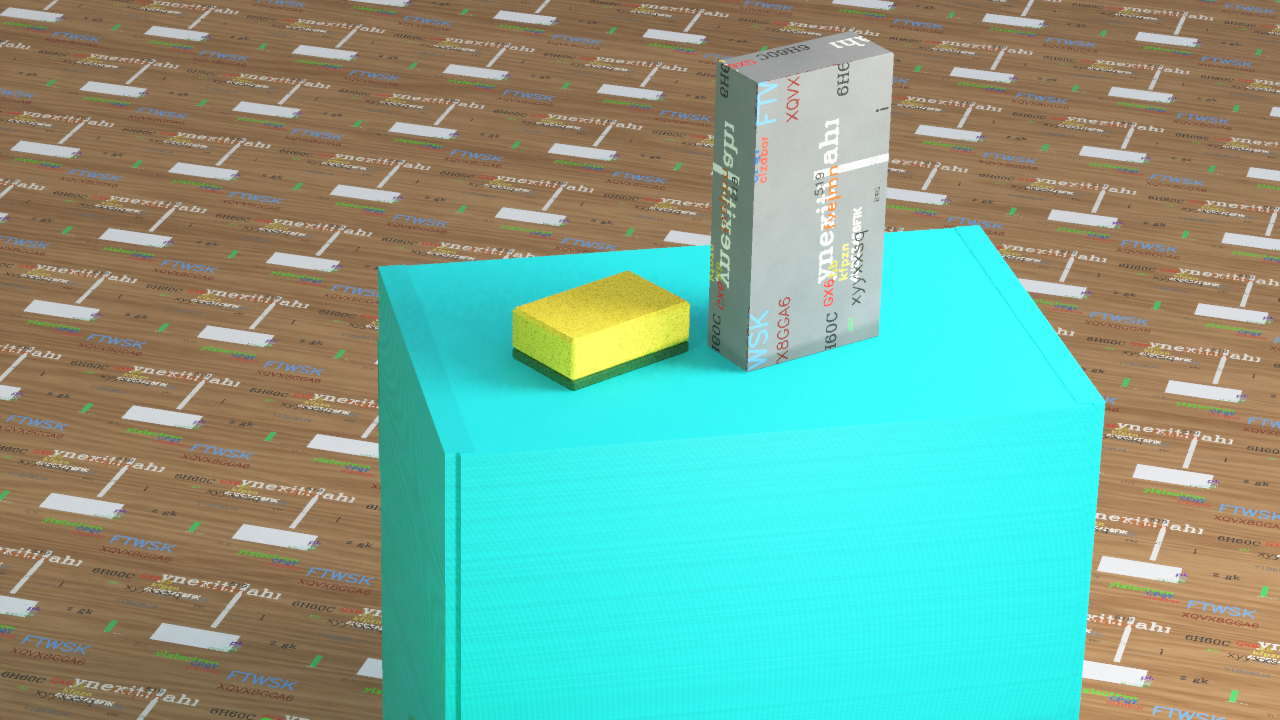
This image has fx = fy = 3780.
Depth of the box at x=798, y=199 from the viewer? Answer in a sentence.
The depth is 2.10 m.
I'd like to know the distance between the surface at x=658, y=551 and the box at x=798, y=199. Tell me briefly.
About 0.21 m.
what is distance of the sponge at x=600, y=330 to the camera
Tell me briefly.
2.10 m or so.
